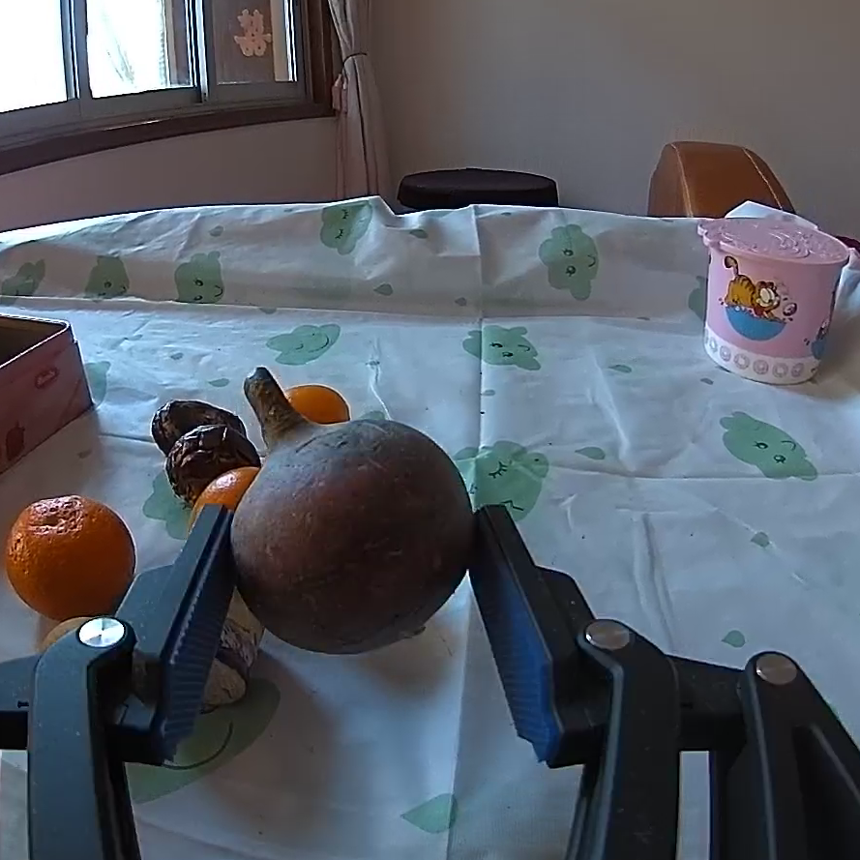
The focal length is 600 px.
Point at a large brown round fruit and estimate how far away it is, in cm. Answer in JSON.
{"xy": [350, 538], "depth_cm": 9.4}
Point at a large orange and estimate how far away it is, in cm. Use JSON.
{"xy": [71, 560], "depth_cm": 16.6}
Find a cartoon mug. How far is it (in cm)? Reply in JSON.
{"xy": [775, 272], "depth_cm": 26.9}
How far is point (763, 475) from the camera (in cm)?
22.0
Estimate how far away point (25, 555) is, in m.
0.16
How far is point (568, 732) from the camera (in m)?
0.06
